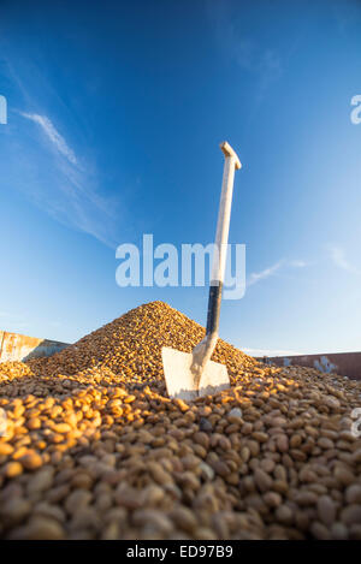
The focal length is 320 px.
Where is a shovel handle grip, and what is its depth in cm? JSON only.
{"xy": [222, 236], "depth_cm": 128.5}
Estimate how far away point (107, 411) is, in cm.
94.1
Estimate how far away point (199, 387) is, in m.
1.203
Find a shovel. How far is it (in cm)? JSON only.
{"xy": [200, 363], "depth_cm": 123.8}
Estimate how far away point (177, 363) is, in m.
1.199
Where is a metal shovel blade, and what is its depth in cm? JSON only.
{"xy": [187, 378], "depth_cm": 119.7}
